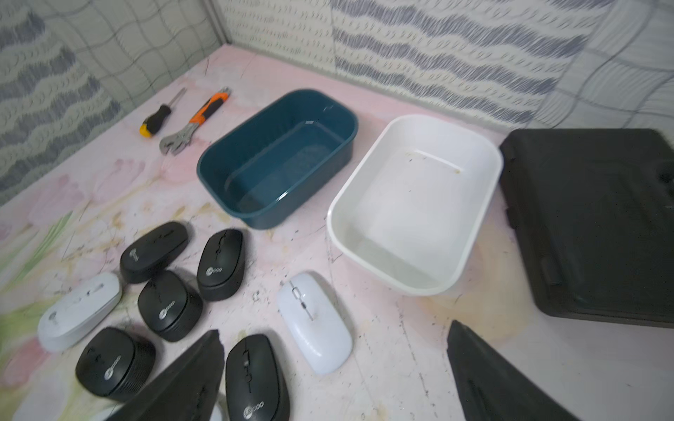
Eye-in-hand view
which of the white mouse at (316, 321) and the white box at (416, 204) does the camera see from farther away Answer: the white box
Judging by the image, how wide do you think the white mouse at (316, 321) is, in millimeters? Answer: 58 millimeters
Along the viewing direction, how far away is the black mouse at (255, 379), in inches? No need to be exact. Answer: 10 inches
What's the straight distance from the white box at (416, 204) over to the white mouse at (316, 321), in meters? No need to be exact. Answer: 0.21 meters
